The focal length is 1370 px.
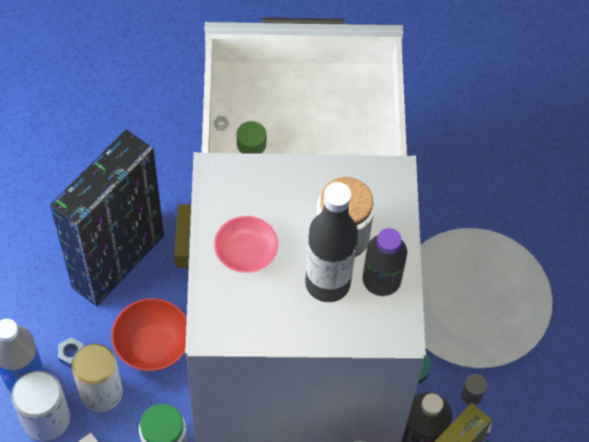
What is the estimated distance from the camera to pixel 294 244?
5.947 feet

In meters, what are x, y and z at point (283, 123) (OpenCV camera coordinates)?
(-0.015, -0.141, 1.995)

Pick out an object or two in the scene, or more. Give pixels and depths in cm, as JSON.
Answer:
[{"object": "nut", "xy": [65, 347], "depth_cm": 216.4}]

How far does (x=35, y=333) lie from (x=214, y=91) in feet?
1.650

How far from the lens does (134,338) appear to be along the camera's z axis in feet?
7.165

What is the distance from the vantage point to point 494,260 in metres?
2.266

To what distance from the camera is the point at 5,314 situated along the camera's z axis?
7.226 feet

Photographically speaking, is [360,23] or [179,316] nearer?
[179,316]

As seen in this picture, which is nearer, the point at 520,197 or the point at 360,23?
the point at 520,197

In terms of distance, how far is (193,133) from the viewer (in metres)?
2.375

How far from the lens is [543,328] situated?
219.8 centimetres

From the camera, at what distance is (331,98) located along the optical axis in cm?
201.8

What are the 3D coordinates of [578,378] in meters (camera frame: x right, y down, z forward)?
(0.450, 0.250, 2.176)

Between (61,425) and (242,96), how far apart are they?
57.0cm

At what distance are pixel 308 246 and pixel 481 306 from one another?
0.623 metres

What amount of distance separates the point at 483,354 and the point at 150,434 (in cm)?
55.0

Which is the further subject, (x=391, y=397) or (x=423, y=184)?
(x=423, y=184)

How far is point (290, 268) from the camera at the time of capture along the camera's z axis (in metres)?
1.796
